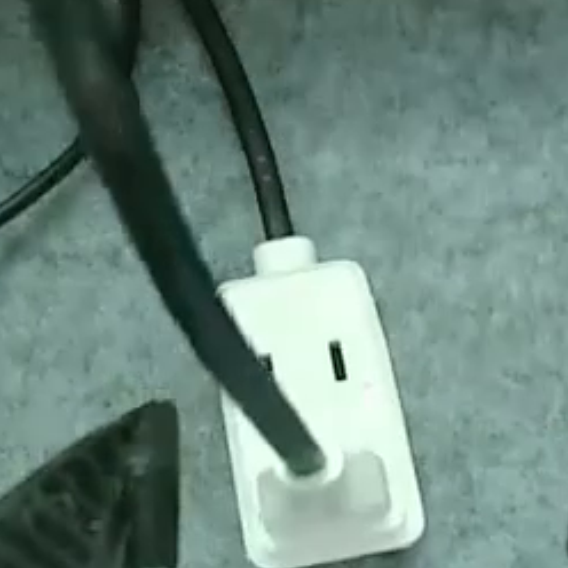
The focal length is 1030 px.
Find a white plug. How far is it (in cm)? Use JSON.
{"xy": [308, 317], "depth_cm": 17.4}
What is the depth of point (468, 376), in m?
0.200
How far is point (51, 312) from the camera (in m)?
0.212
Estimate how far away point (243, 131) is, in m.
0.215
